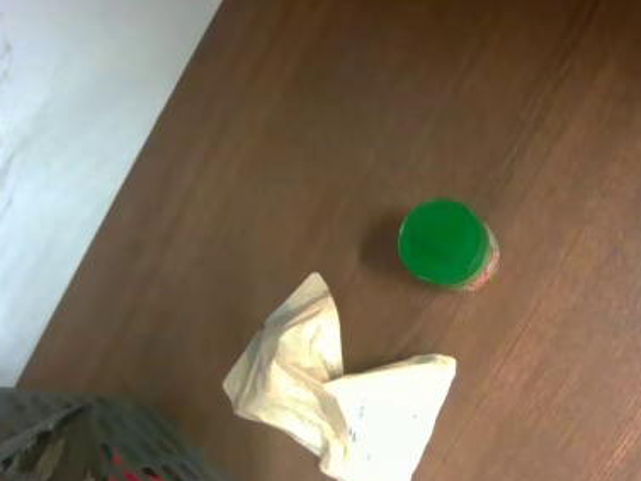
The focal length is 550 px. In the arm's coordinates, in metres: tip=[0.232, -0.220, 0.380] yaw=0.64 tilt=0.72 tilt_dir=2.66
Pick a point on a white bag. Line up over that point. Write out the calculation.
White bag: pixel (357, 417)
Spot straight below the gripper: (559, 370)
Gap right in the image ≈ -0.158 m
Gap up in the image ≈ -0.040 m
Image right, in the arm's axes = (cos(yaw), sin(yaw)) = (cos(0.64), sin(0.64)) = (0.802, 0.597)
Image up, in the arm's axes = (-sin(yaw), cos(yaw)) = (-0.597, 0.802)
Move = gap right × image right + gap up × image up = -0.158 × (0.802, 0.597) + (-0.040) × (-0.597, 0.802) = (-0.103, -0.126) m
Goal = tip + move = (0.232, -0.220) + (-0.103, -0.126) = (0.129, -0.346) m
Distance to move = √((-0.103)² + (-0.126)²) = 0.163 m
Lined up before the move (within 0.02 m)? 0.163 ≥ 0.02, so no
